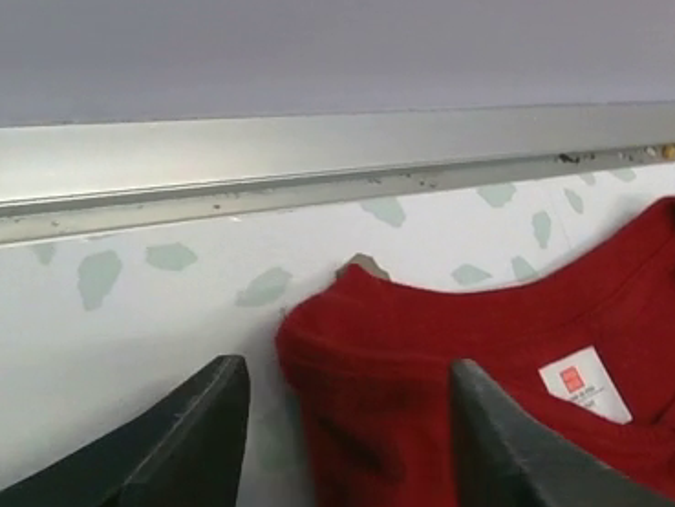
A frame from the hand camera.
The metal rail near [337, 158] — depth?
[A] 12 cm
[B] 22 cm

B

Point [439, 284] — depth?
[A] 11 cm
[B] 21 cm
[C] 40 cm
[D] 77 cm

B

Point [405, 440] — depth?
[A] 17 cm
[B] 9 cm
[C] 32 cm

A

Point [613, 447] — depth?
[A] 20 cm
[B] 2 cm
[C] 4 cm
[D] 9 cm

A

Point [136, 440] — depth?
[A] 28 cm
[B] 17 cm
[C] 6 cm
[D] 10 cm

D

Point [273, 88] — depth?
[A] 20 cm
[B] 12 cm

A

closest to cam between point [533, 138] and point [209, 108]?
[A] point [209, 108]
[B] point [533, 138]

A

